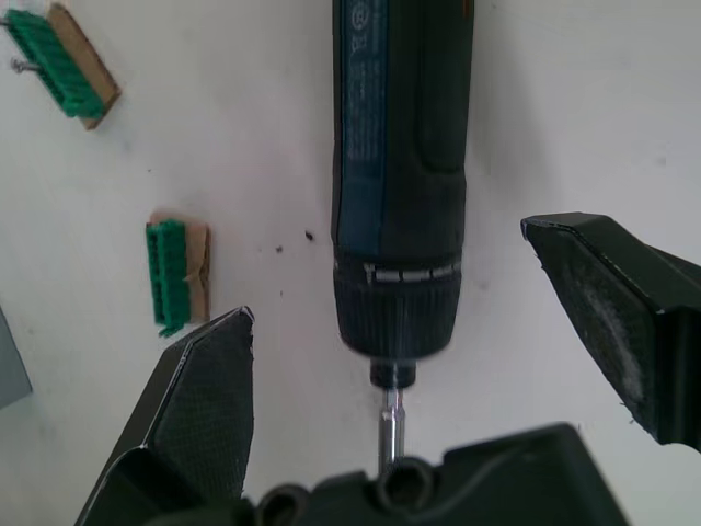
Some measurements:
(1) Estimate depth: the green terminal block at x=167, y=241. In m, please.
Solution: 0.187 metres
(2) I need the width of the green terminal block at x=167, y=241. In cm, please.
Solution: 1.6 centimetres
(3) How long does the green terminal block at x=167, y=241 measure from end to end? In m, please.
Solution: 0.051 metres
